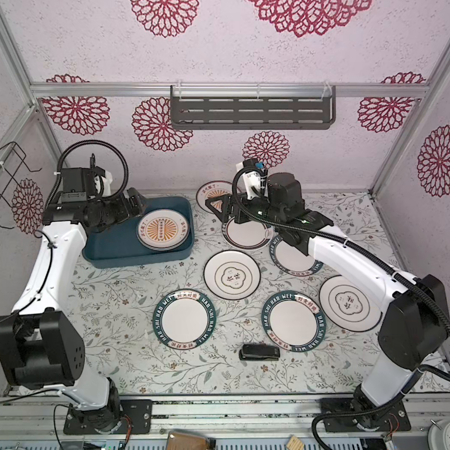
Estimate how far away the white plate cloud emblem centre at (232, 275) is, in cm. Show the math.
True span ~ 18.6 cm
Endpoints: (202, 275), (262, 275)
Span in pixels = 262 - 202 = 60 px
Focal length ~ 320 px
Distance = focal length * true span / span in pixels = 320 * 18.6 / 60 = 99.2 cm
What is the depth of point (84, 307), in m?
0.939
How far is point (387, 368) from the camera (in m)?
0.566
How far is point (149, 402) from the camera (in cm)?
77.2
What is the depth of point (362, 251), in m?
0.547
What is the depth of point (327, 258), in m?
0.582
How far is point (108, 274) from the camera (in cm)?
101.1
